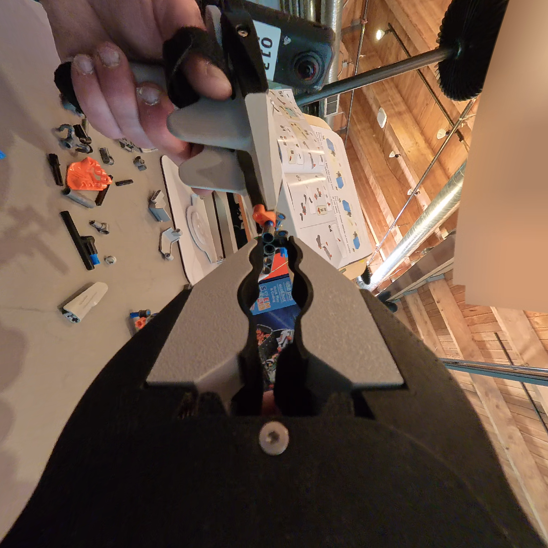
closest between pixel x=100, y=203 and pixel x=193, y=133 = pixel x=193, y=133
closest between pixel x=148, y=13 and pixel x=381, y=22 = pixel x=148, y=13
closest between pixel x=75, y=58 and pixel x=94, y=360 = pixel x=75, y=58
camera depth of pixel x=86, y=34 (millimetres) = 152
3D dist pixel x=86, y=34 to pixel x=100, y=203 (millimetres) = 121
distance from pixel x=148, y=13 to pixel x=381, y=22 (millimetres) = 5514
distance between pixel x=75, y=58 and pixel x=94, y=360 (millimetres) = 195
